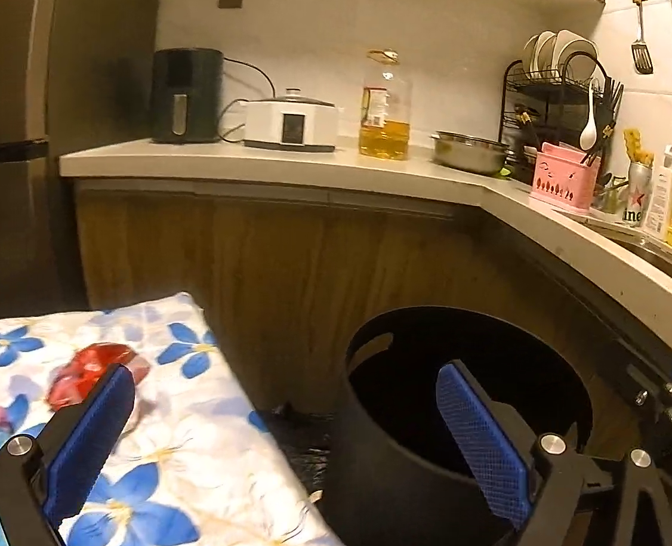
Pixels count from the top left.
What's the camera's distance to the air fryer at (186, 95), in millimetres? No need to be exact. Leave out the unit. 907
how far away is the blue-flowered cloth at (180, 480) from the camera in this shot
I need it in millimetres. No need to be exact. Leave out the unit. 223
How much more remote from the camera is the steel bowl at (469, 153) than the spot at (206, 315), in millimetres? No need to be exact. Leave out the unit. 202
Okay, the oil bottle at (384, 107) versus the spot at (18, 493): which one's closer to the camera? spot at (18, 493)
